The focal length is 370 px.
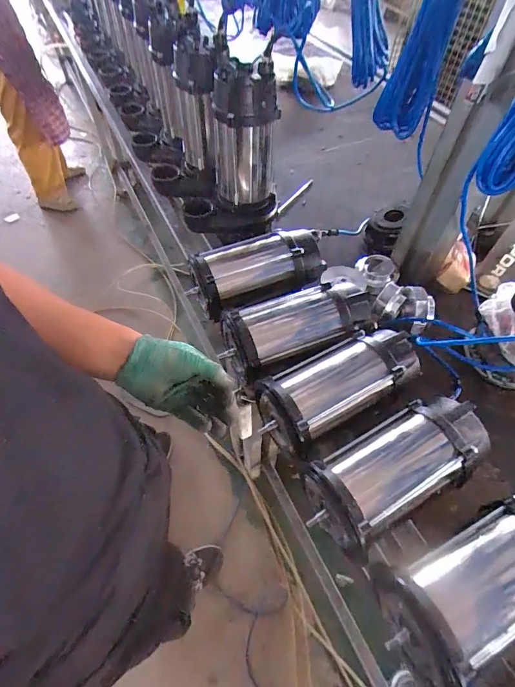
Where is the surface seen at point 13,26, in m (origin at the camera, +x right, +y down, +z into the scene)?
(-1.222, -1.591, 1.834)

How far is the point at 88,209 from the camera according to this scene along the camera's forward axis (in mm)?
2399

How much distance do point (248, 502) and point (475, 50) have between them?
130.9 cm

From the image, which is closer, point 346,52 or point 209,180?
point 209,180

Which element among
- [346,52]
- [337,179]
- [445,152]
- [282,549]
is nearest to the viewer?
[445,152]

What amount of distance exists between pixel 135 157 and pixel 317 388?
95.5 cm

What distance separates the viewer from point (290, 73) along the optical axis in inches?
58.93

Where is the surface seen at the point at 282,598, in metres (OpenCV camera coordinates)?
(0.076, 0.782, 1.120)

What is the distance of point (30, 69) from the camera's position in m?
1.934

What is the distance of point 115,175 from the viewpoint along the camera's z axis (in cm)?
249.5

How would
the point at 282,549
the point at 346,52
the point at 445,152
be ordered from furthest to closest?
the point at 346,52, the point at 282,549, the point at 445,152

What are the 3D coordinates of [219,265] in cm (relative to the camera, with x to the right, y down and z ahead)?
(-7.6, -15.6, 72.8)

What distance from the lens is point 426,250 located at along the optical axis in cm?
76.5

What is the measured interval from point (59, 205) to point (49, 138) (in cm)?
39.2

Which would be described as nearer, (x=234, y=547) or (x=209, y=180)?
(x=209, y=180)

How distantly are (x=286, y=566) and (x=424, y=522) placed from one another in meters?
0.783

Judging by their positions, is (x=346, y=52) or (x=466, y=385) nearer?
(x=466, y=385)

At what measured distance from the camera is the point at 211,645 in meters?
1.072

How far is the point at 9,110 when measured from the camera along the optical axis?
2.073m

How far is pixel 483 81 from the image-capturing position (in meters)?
0.488

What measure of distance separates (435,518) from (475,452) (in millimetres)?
142

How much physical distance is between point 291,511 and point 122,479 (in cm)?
89.2

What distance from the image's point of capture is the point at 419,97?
2.162ft
